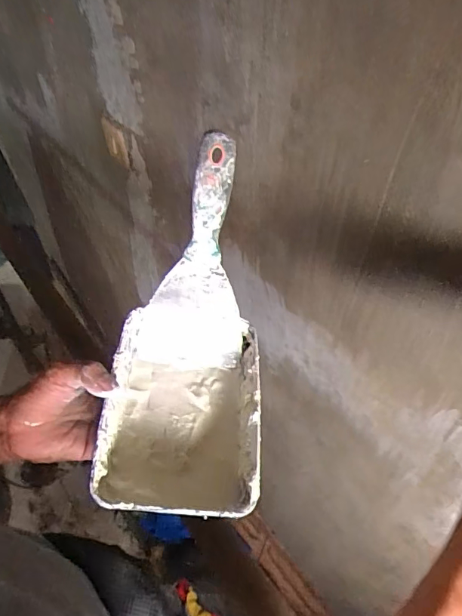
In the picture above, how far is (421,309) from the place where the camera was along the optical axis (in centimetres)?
45.2

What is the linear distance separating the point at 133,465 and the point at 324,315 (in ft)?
1.135

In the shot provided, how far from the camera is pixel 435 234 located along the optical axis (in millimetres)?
398

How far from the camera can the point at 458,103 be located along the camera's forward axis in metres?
0.340

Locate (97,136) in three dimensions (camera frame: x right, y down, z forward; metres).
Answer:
(-0.289, -0.372, 0.961)

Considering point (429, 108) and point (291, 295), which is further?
point (291, 295)

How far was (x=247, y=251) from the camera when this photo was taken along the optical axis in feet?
2.311

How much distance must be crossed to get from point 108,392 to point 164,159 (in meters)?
0.553

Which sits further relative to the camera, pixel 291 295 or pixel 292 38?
pixel 291 295

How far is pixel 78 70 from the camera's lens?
0.858 meters

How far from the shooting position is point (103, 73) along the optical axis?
2.526 feet

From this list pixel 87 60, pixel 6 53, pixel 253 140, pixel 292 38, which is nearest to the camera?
pixel 292 38

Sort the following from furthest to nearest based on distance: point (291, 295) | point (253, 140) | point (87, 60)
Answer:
point (87, 60), point (291, 295), point (253, 140)

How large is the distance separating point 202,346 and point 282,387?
0.424 meters

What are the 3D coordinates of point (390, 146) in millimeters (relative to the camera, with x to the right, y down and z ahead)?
(148, -150, 412)

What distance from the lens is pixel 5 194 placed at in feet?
5.450

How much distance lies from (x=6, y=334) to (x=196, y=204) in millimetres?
2181

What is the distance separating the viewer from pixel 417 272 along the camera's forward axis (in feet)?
1.458

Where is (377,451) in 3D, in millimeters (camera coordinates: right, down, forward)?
(214, 209, 649)

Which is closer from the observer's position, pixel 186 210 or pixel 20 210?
pixel 186 210

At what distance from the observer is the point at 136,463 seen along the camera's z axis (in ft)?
1.158

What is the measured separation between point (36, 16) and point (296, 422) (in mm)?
939
